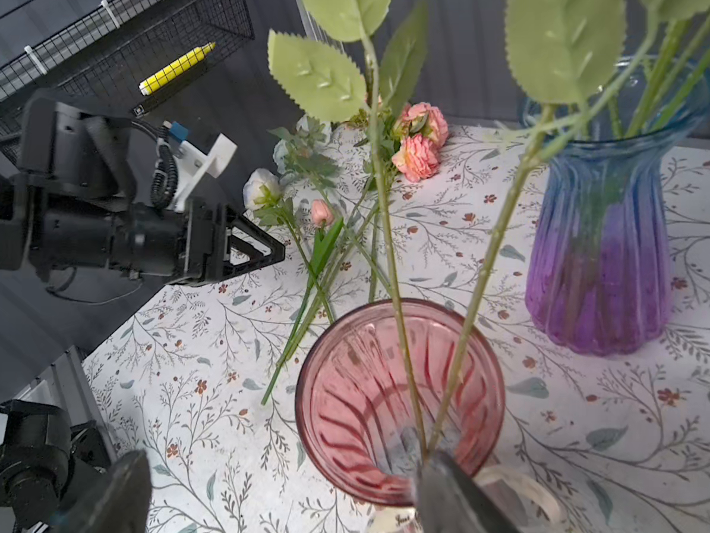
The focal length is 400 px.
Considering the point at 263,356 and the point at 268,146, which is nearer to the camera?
the point at 263,356

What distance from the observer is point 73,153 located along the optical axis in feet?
0.803

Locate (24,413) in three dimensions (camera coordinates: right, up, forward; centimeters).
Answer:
(-33.6, -14.1, 36.0)

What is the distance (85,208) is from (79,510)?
0.891 ft

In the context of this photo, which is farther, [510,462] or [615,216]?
[510,462]

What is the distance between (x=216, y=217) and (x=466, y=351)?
22.1 centimetres

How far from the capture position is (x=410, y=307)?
230mm

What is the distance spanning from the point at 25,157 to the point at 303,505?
14.24 inches

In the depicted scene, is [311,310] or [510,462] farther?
[311,310]

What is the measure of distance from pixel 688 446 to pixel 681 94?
23.9cm

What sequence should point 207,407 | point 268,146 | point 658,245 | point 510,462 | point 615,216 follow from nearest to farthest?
1. point 615,216
2. point 658,245
3. point 510,462
4. point 207,407
5. point 268,146

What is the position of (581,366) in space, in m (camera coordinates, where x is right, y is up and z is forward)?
(0.197, -0.083, 0.408)

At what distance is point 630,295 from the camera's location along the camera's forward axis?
350 millimetres

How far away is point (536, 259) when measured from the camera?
387 mm

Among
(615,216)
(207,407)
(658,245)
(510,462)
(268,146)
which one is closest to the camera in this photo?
(615,216)

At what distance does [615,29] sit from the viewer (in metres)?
0.129

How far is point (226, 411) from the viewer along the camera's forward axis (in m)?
0.474

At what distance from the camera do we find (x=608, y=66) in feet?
0.445

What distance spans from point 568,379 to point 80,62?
0.701 meters

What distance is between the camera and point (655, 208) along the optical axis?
0.325 m

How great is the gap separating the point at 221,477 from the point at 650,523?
14.22 inches

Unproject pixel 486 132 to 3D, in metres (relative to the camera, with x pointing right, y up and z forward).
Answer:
(0.199, 0.200, 0.673)

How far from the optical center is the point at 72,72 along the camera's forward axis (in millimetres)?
506
